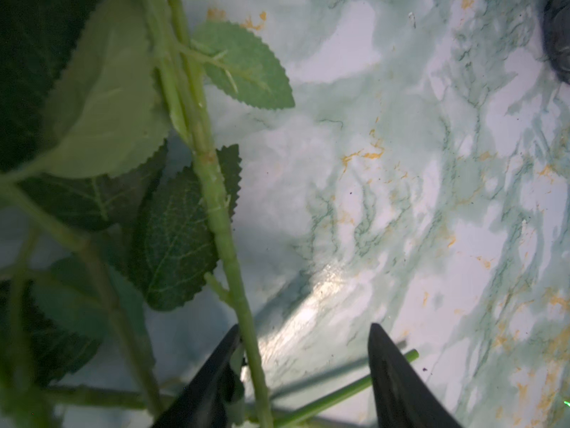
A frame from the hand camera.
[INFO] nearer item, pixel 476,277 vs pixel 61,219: Pixel 61,219
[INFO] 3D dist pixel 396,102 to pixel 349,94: 3.2 cm
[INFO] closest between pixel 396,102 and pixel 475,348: Pixel 396,102
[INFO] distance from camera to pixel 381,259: 13.5 cm
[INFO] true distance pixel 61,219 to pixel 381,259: 13.7 cm
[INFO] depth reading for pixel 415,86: 13.5 cm
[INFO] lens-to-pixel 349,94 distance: 12.1 cm
